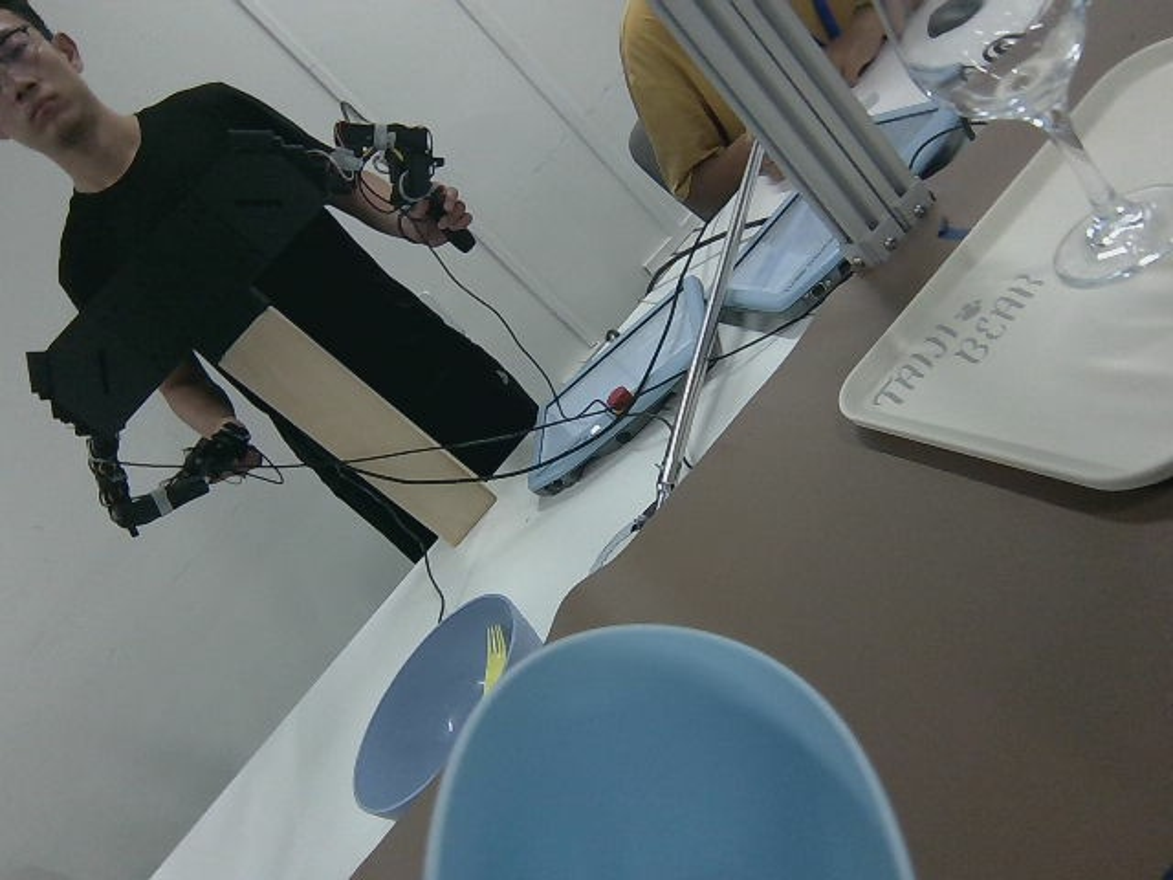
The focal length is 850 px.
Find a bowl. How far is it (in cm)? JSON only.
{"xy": [433, 695], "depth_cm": 76.6}
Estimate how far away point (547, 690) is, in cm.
19.7
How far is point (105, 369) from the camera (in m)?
1.012
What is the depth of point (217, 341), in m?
1.044
